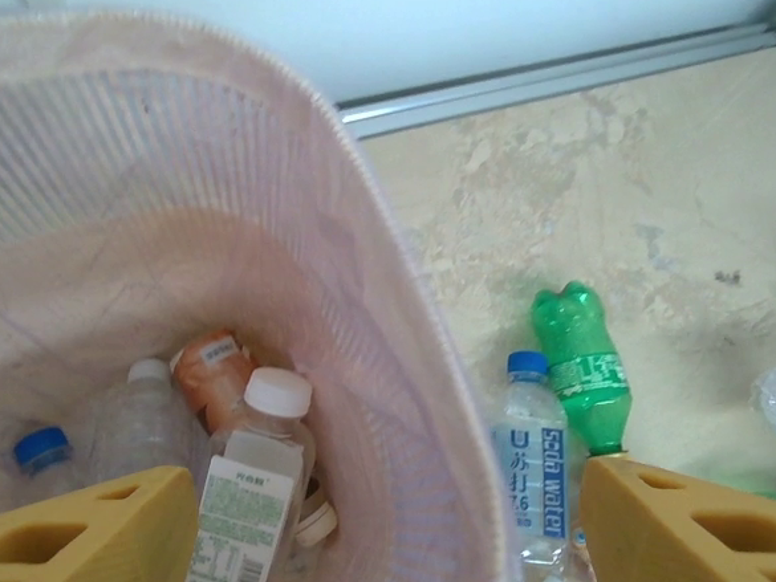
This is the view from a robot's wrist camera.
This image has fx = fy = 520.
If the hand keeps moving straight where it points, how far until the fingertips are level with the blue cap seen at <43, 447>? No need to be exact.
21 cm
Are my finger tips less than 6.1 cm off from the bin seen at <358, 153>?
no
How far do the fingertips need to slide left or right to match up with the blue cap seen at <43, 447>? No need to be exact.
left by 24 cm
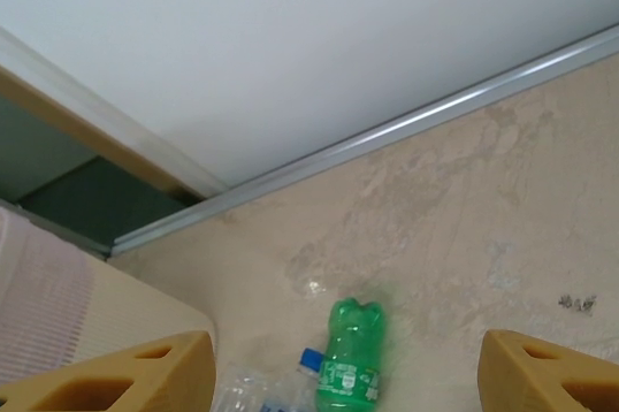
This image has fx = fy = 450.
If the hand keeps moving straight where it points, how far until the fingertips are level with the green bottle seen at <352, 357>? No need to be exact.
26 cm
